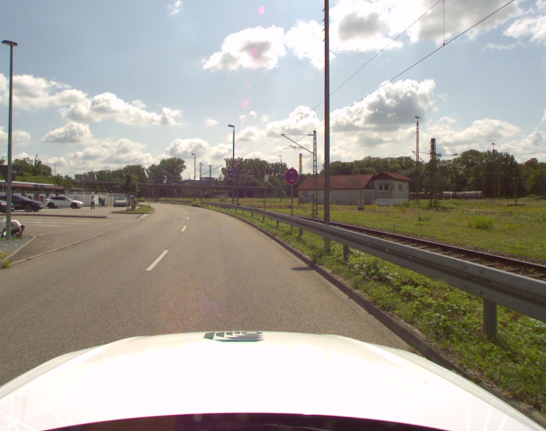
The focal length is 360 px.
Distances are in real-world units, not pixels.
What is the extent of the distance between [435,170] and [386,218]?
2440cm

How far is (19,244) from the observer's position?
11404 mm

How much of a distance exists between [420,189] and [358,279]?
48.7 metres

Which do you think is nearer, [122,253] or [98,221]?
[122,253]

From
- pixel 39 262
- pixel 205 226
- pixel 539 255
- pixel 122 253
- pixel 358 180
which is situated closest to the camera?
pixel 39 262

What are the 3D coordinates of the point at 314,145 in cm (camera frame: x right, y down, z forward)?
(349, -633, 3277)

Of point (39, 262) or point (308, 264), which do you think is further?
point (39, 262)

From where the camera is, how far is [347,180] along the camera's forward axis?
79526 mm

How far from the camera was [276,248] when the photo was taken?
35.2 ft

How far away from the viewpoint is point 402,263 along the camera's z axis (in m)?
5.17

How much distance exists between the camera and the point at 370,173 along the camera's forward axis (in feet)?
256

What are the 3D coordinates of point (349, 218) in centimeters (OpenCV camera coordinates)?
(557, 17, 2814)

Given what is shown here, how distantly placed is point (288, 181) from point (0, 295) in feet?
32.2

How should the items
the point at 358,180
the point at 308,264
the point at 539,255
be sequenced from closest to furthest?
1. the point at 308,264
2. the point at 539,255
3. the point at 358,180

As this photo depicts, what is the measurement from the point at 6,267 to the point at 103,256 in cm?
230

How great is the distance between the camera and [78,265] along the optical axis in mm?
8243

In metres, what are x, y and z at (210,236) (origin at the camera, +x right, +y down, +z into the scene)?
(-2.58, 0.83, 14.17)

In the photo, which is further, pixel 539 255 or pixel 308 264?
pixel 539 255

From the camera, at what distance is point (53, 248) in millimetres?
10786

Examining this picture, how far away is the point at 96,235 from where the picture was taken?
14.8 meters

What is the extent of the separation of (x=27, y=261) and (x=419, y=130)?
167 ft

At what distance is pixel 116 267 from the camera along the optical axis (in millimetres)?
7912

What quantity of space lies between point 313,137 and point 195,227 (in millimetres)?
17700
